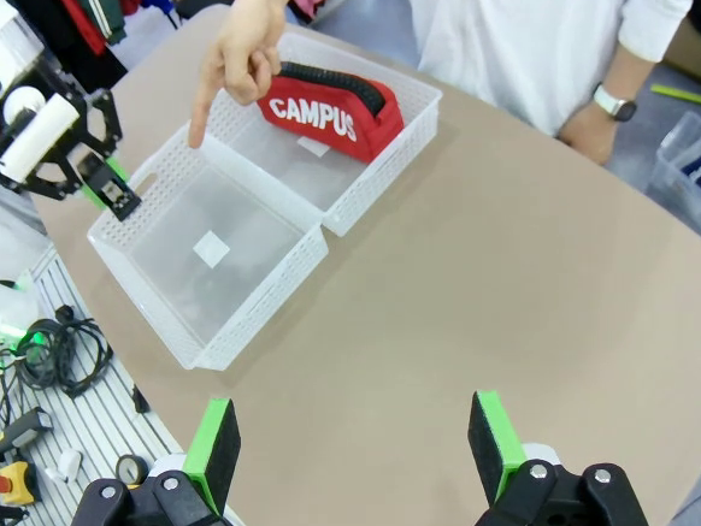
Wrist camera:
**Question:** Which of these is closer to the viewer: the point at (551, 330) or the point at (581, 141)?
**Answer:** point at (551, 330)

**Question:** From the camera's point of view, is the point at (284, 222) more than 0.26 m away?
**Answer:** yes

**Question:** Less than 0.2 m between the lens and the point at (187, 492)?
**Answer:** yes

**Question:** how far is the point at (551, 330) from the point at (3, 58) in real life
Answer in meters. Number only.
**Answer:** 0.591

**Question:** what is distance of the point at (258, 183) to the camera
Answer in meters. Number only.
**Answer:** 0.539

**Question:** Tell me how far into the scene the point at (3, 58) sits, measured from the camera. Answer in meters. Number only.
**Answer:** 0.261

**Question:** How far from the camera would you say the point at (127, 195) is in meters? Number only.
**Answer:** 0.415

